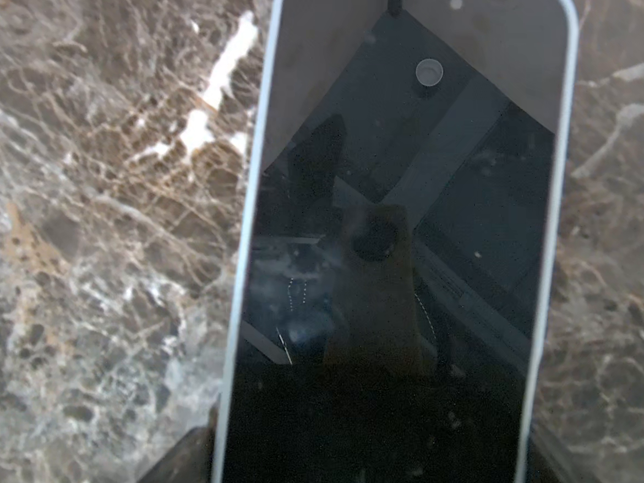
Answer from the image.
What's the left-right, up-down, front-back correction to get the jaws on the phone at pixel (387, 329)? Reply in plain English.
0.6 cm to the right, 2.8 cm up and 0.8 cm forward, relative to the hand.
